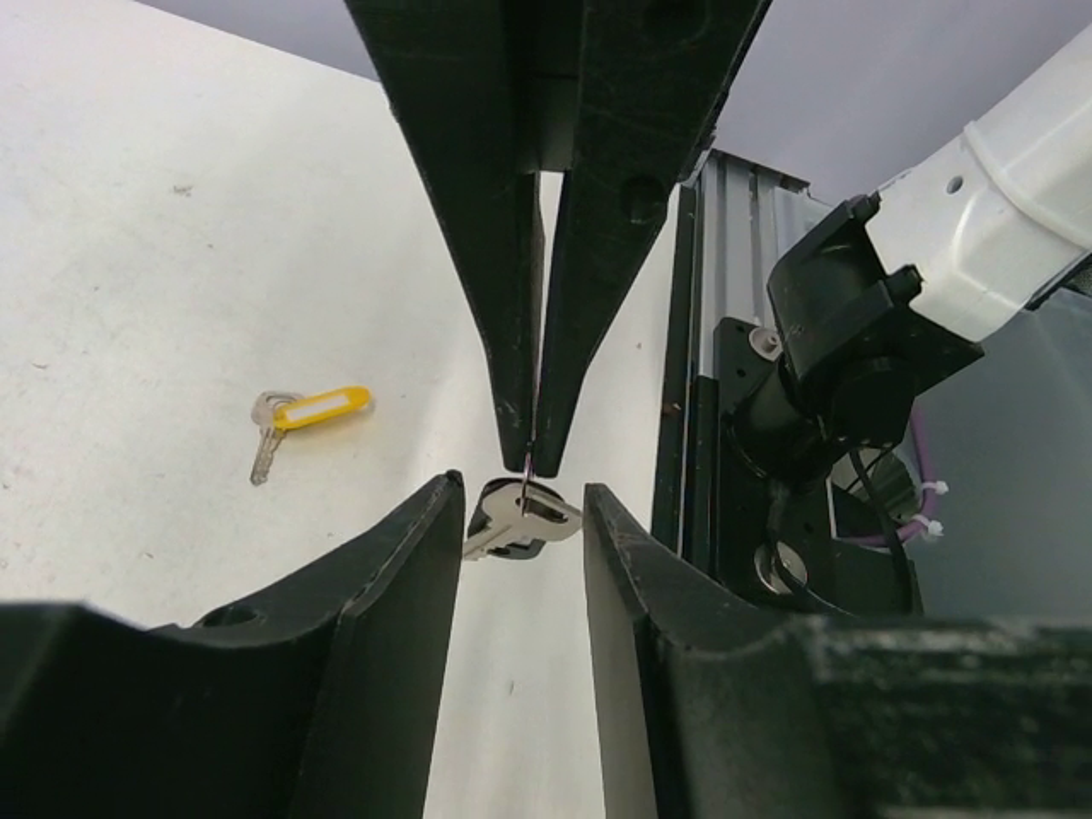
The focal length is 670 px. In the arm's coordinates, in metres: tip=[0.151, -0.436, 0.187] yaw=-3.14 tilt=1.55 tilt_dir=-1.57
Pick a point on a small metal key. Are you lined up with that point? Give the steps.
Small metal key: pixel (548, 519)
Where the gripper would land if it went straight down: (494, 554)
Offset right in the image ≈ 0.011 m
Offset up in the image ≈ 0.007 m
Image right, in the arm's axes = (cos(yaw), sin(yaw)) = (cos(-3.14), sin(-3.14)) = (-1.000, -0.002)
Image up, in the arm's axes = (-sin(yaw), cos(yaw)) = (0.002, -1.000)
Move = offset right * image right + offset up * image up = 0.011 * (-1.000, -0.002) + 0.007 * (0.002, -1.000) = (-0.011, -0.007) m
Target = tip + move = (0.151, -0.436) + (-0.011, -0.007) = (0.140, -0.443) m
Distance to move = sqrt((-0.011)^2 + (-0.007)^2) = 0.013 m
Lined up (within 0.02 m)? 0.013 < 0.02, so yes
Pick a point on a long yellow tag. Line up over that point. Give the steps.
Long yellow tag: pixel (338, 401)
Where the gripper would land if it went straight down: (494, 554)
Offset right in the image ≈ -0.065 m
Offset up in the image ≈ 0.132 m
Image right, in the arm's axes = (cos(yaw), sin(yaw)) = (cos(-3.14), sin(-3.14)) = (-1.000, -0.002)
Image up, in the arm's axes = (-sin(yaw), cos(yaw)) = (0.002, -1.000)
Move = offset right * image right + offset up * image up = -0.065 * (-1.000, -0.002) + 0.132 * (0.002, -1.000) = (0.065, -0.132) m
Target = tip + move = (0.151, -0.436) + (0.065, -0.132) = (0.216, -0.568) m
Distance to move = sqrt(0.065^2 + (-0.132)^2) = 0.147 m
Lined up before the move (within 0.02 m)? 0.147 >= 0.02, so no
